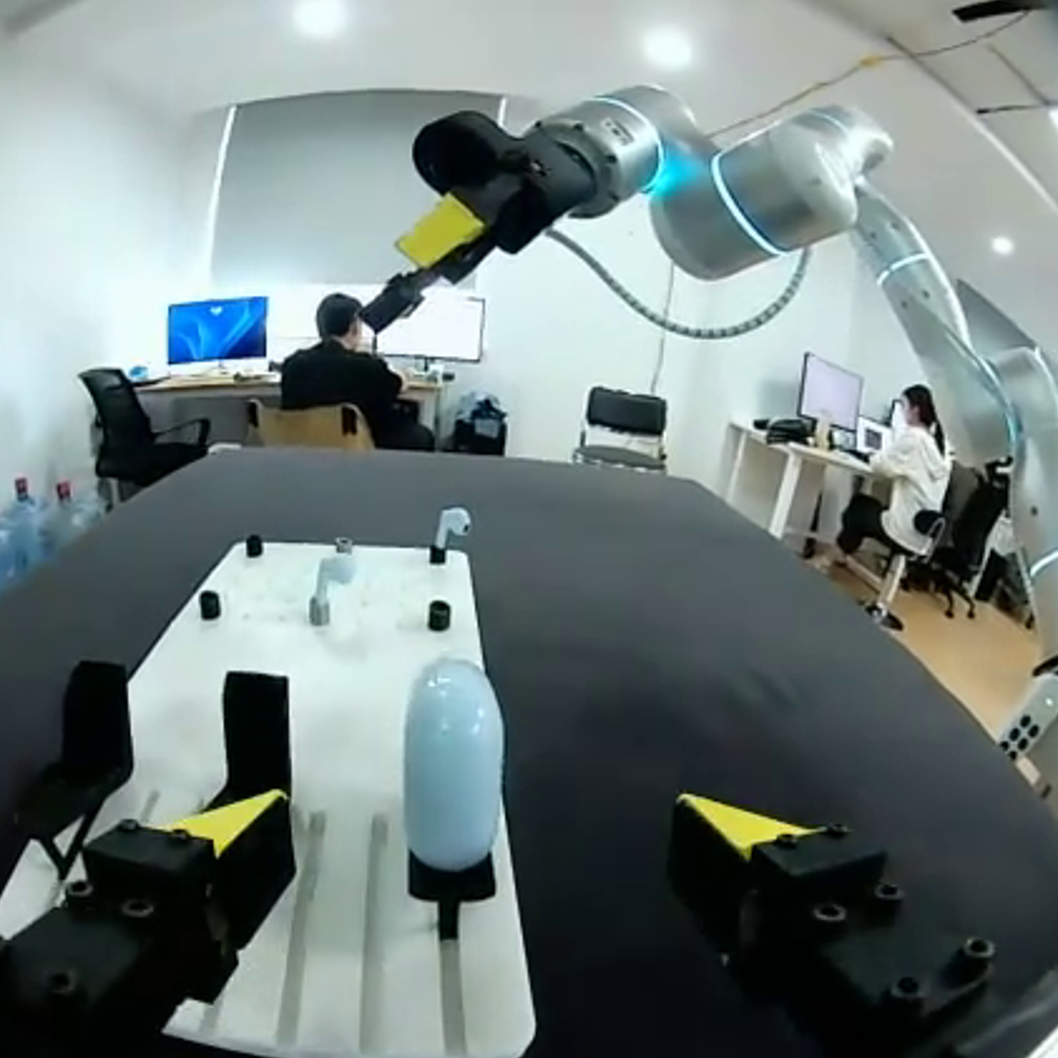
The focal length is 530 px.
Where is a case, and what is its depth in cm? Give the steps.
Position in the image: (451, 752)
Endpoints: (406, 763), (504, 767)
Apparent span = sqrt((504 - 406)^2 + (767 - 763)^2) = 98 px
Physical span: about 2.2 cm
Depth = focal length * physical span / apparent span = 530 * 2.2 / 98 = 11.9 cm
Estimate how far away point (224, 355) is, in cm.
237.4
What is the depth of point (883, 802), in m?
0.173
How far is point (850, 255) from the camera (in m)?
2.066
